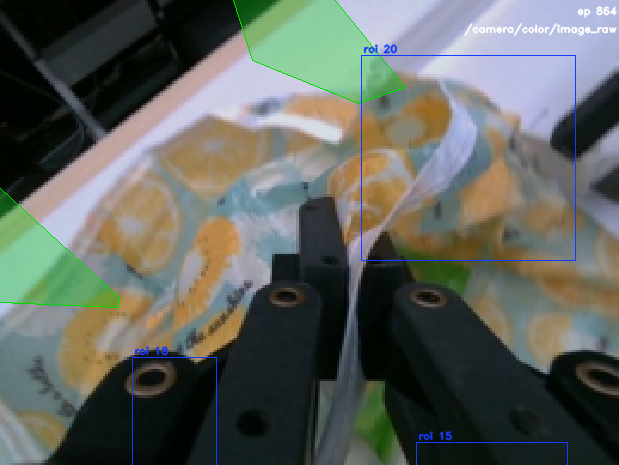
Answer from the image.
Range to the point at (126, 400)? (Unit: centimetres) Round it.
Around 6 centimeters.
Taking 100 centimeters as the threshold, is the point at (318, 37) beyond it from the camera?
Nope
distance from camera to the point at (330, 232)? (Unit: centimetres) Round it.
Its depth is about 10 centimeters.
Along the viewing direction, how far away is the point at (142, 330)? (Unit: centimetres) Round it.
Its depth is about 28 centimeters.
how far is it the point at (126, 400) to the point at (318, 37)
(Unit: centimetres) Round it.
I get 48 centimeters.
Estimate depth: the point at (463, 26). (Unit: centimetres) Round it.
Somewhere near 40 centimeters.
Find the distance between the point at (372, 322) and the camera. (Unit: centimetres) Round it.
The camera is 9 centimeters from the point at (372, 322).
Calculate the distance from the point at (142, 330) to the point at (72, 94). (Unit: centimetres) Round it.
approx 165 centimeters
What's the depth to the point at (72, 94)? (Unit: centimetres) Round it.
160 centimeters from the camera.
